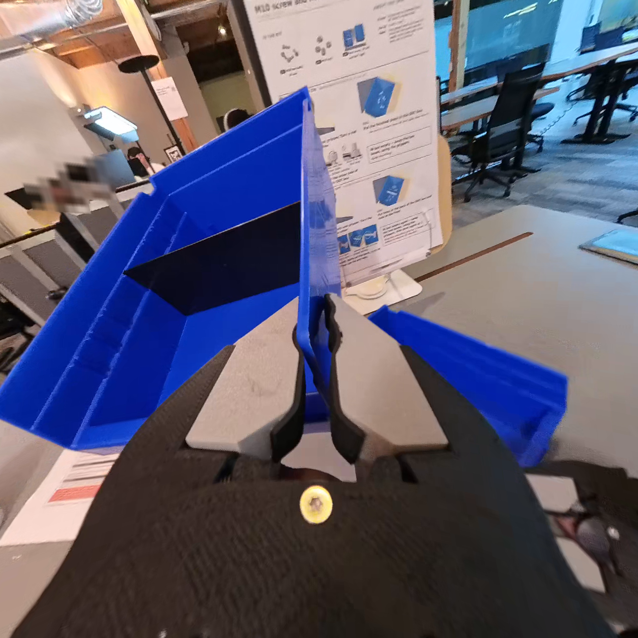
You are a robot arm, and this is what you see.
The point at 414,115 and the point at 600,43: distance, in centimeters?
about 561.6 cm
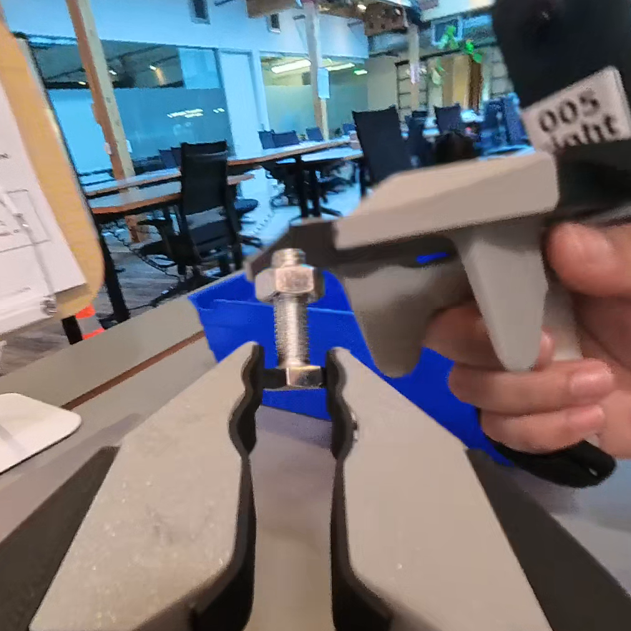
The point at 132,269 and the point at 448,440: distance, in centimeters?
about 518.3 cm
